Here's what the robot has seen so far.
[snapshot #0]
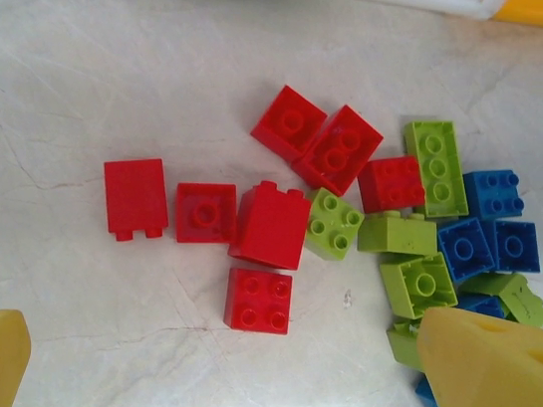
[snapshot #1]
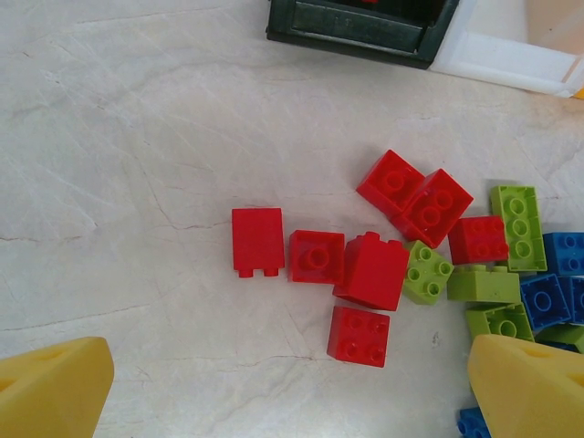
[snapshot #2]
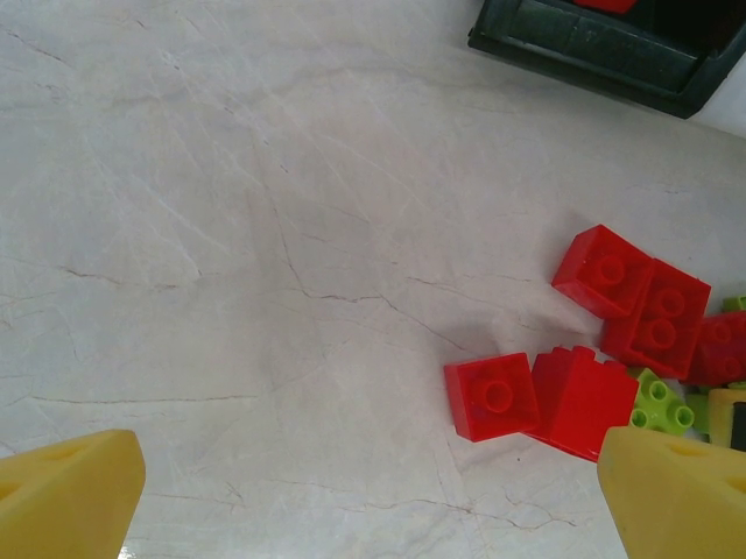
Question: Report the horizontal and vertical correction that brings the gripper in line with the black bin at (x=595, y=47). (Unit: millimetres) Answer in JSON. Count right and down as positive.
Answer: {"right_mm": 106, "down_mm": -78}

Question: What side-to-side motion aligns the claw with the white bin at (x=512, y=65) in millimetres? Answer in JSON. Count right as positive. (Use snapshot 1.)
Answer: {"right_mm": 164}

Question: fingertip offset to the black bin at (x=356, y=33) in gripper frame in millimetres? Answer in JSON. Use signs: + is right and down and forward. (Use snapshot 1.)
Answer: {"right_mm": 47, "down_mm": -80, "forward_mm": 206}

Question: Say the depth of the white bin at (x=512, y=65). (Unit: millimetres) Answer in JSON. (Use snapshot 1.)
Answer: {"estimate_mm": 259}

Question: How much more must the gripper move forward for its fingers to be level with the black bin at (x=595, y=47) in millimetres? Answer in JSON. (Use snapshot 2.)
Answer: {"estimate_mm": 170}

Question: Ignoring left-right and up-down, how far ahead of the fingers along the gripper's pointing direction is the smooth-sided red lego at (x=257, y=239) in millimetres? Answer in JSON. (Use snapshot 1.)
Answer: {"estimate_mm": 127}

